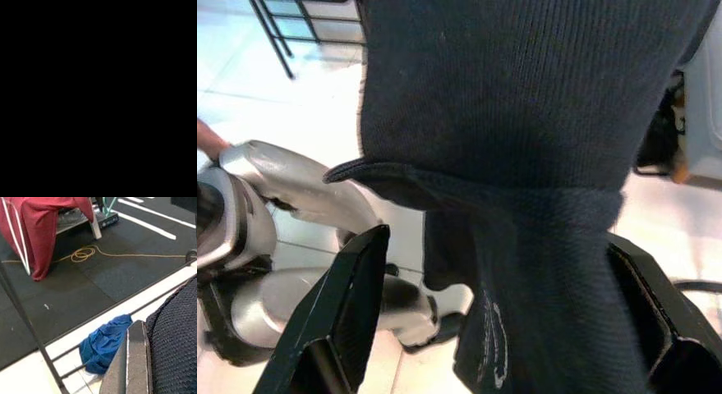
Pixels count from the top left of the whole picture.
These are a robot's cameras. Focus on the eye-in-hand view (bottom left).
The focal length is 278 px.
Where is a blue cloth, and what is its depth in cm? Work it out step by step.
Location: (104, 346)
Endpoints: (86, 370), (115, 317)
Size in pixels = √((115 - 86)² + (370 - 317)²) = 60 px
Physical size ≈ 25.2 cm
Depth = focal length · physical size / size in pixels = 278 · 25.2 / 60 = 116.8 cm
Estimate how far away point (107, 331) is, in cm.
115.2
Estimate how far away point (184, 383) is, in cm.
6.1
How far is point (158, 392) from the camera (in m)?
0.065
